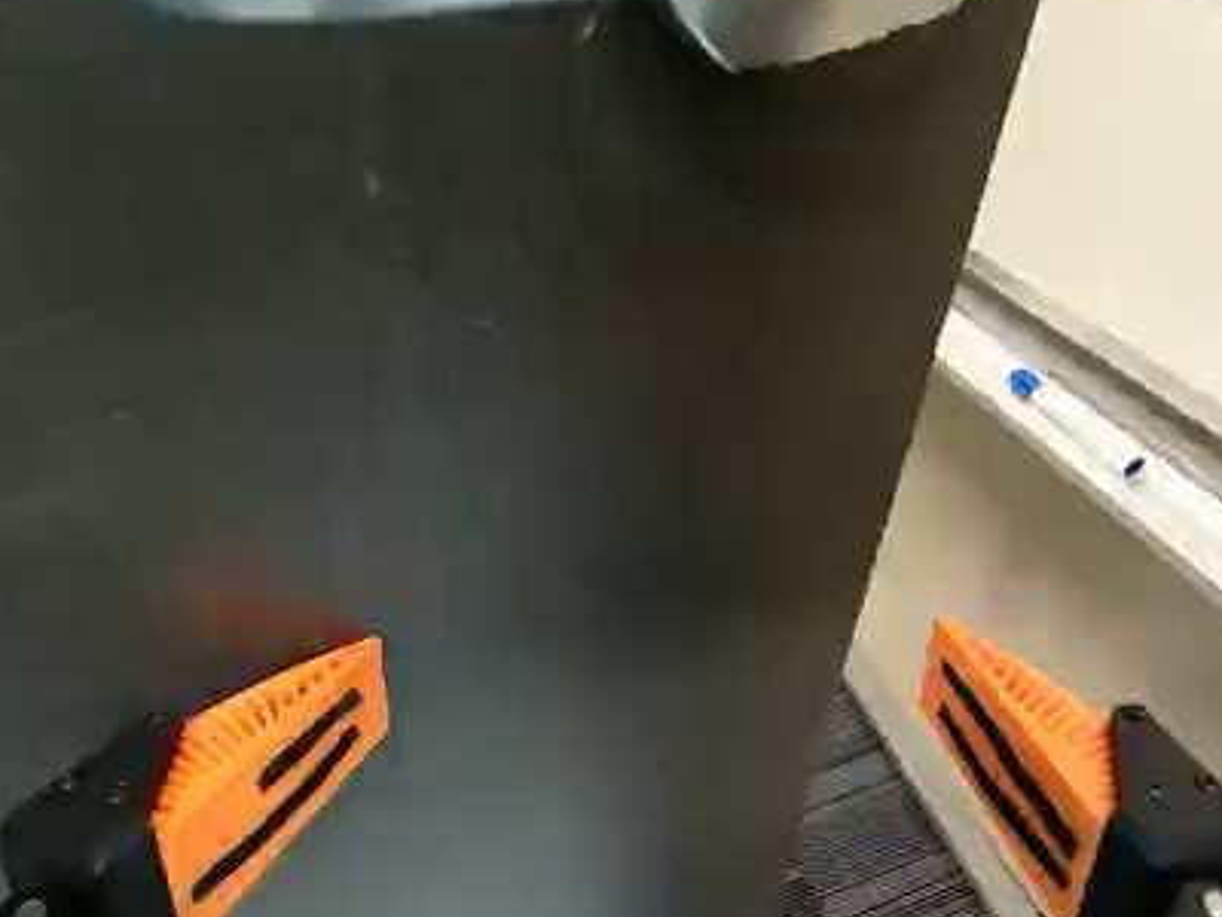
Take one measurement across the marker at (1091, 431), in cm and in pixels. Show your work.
Real size ≈ 12.0 cm
Endpoints: (1011, 371), (1143, 471)
Size in the image = √((1143 - 1011)² + (471 - 371)²) = 166 px
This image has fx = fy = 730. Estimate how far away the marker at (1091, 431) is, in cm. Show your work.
Distance = focal length · real size / size in the image = 730 · 12.0 / 166 = 52.8 cm
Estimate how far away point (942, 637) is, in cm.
17.4
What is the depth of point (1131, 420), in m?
0.515
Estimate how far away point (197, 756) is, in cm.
12.6
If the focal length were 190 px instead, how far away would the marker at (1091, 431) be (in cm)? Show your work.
Distance = focal length · real size / size in the image = 190 · 12.0 / 166 = 13.7 cm
